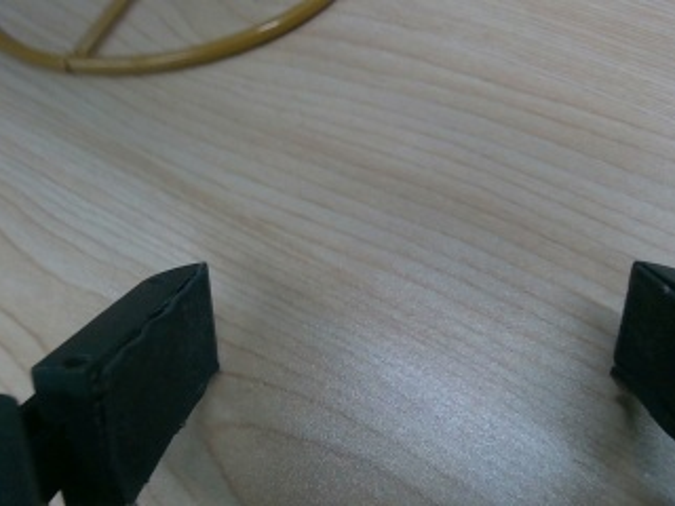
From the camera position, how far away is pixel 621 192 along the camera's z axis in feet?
0.37

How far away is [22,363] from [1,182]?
2.24 inches

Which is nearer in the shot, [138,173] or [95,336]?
[95,336]

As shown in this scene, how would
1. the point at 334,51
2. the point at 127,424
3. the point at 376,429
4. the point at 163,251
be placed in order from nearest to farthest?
the point at 127,424 < the point at 376,429 < the point at 163,251 < the point at 334,51

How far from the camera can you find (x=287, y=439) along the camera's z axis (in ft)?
0.31

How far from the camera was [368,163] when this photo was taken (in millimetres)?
125

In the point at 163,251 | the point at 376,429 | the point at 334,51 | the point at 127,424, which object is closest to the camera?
the point at 127,424

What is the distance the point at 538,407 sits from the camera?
91 mm

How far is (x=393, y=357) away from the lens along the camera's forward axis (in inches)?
3.89

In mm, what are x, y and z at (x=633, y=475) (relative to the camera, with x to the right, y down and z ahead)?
(57, 43, 83)

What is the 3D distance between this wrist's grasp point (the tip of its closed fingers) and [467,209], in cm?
2.5

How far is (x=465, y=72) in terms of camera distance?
5.43 inches

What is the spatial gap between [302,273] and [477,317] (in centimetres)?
4.2

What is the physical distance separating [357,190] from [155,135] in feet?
0.21

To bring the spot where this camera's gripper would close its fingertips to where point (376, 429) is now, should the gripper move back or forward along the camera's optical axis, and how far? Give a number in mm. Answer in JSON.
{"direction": "back", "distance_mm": 19}

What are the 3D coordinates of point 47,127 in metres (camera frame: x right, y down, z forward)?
(-0.086, -0.037, 0.144)

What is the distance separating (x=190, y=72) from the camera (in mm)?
149

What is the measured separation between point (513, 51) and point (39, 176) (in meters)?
0.14

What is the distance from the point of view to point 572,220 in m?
0.11

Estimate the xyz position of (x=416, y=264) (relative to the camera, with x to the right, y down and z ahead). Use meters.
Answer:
(0.019, 0.003, 0.109)

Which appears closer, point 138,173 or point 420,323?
point 420,323

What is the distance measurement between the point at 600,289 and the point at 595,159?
0.129ft

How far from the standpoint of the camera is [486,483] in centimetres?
8.5

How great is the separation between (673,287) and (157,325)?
82mm

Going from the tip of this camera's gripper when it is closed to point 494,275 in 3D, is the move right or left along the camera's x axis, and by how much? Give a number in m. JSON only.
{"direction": "right", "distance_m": 0.019}

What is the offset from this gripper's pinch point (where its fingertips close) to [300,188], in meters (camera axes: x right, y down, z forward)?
(-0.028, -0.026, 0.012)

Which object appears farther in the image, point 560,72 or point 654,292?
point 560,72
